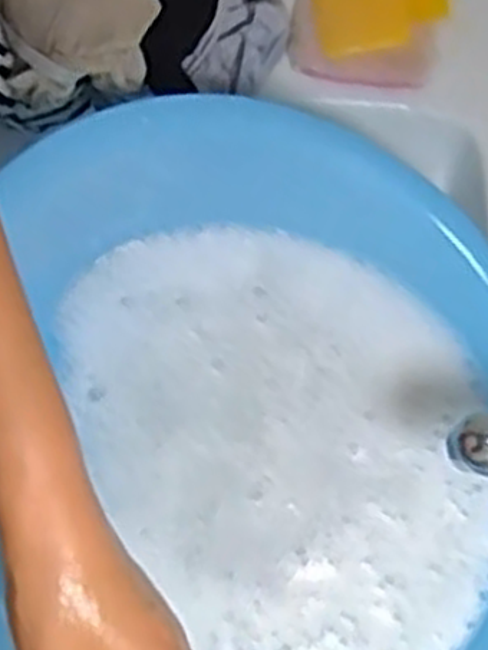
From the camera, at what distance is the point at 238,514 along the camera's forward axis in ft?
1.97

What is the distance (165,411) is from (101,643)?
232 millimetres

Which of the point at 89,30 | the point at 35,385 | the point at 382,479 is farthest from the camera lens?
the point at 382,479

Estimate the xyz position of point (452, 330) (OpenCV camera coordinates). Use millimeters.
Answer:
(122, 3, 633)

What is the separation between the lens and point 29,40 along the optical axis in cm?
57.1

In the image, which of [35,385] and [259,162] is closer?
[35,385]

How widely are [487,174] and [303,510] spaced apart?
24.3cm

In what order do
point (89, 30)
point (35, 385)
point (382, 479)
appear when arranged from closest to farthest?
1. point (35, 385)
2. point (89, 30)
3. point (382, 479)

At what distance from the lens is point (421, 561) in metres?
0.60

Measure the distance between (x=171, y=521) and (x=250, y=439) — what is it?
0.07 meters

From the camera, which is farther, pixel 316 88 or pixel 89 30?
pixel 316 88

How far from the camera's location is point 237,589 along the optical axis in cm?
58.8

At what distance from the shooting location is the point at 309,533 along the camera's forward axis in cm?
60.3

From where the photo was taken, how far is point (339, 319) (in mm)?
635

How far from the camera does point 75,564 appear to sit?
0.39 metres

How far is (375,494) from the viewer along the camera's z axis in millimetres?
624

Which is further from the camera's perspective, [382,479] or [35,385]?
[382,479]

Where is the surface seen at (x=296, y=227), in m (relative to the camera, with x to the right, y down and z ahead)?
(0.031, -0.059, 0.641)

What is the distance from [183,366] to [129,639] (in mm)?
242

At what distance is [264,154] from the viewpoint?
609 mm

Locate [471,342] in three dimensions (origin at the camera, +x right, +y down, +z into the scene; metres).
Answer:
(0.132, 0.010, 0.630)

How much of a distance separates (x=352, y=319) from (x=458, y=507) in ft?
0.40

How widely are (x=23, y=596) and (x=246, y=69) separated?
382 millimetres
